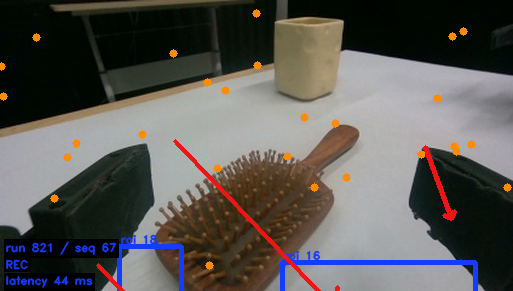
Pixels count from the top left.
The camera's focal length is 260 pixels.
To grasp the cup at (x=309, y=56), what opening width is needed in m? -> ~0.100 metres.
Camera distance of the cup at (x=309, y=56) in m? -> ~0.369 metres.
